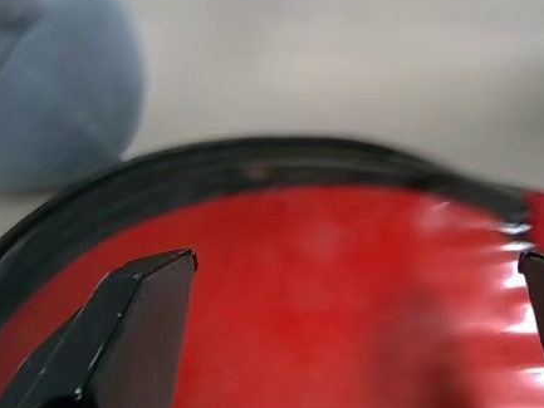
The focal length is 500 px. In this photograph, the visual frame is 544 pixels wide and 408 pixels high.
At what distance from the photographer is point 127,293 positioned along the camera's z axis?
0.246ft

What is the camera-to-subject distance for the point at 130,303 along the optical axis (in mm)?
73

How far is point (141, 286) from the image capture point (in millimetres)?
77

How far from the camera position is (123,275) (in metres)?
0.080

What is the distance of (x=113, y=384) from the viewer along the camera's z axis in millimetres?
65
